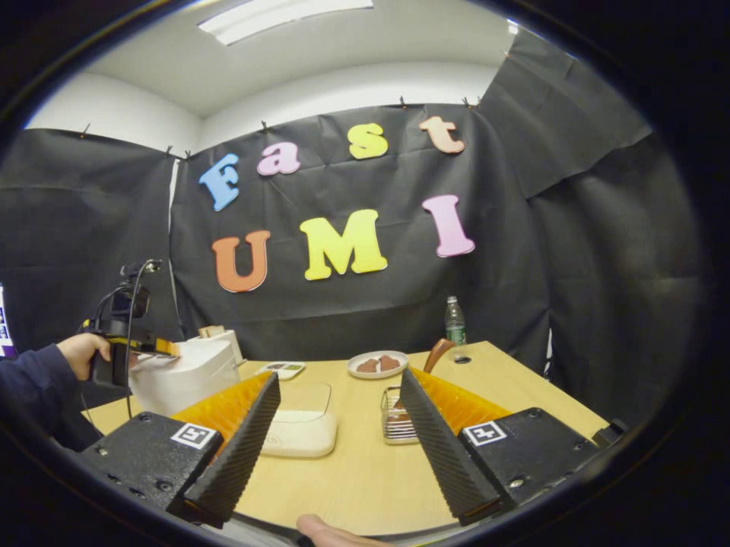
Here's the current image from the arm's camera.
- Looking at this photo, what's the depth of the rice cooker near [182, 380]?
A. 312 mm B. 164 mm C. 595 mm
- A
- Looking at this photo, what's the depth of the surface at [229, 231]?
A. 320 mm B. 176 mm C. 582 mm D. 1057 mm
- D
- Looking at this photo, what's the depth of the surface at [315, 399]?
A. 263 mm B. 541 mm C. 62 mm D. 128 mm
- B
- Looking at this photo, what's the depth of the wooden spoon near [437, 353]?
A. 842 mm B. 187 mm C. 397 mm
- C
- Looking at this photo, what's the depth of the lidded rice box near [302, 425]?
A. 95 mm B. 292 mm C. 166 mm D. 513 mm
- B
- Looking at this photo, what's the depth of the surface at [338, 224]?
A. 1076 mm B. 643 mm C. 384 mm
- A
